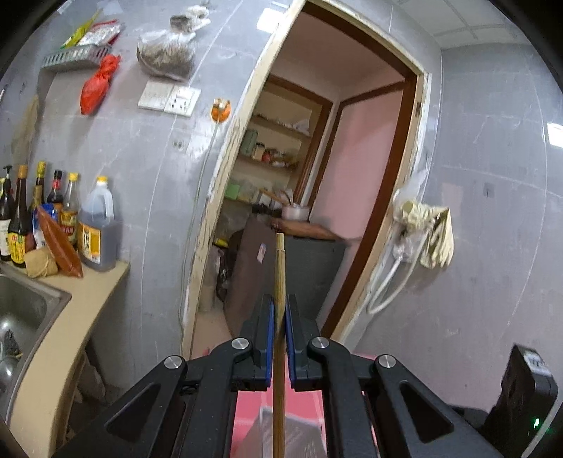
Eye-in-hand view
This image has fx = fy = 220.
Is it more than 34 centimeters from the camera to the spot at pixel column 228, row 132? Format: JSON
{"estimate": true}
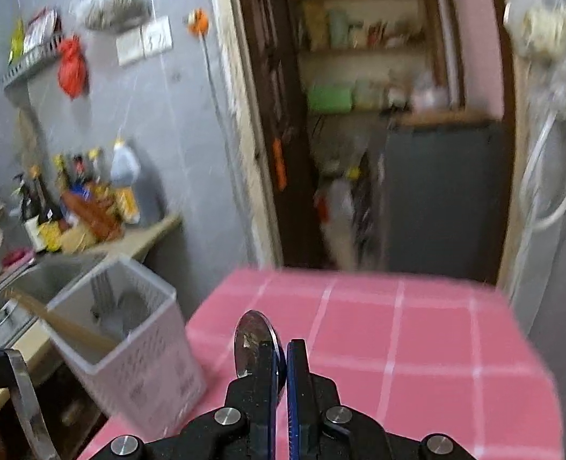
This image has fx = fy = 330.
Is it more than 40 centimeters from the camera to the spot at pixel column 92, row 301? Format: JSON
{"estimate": false}
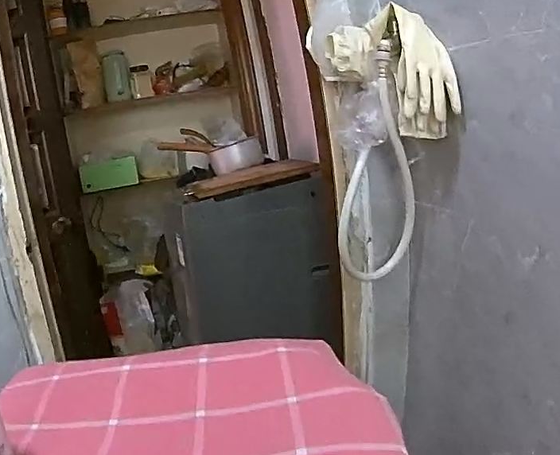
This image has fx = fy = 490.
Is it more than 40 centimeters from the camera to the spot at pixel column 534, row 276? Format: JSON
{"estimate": true}
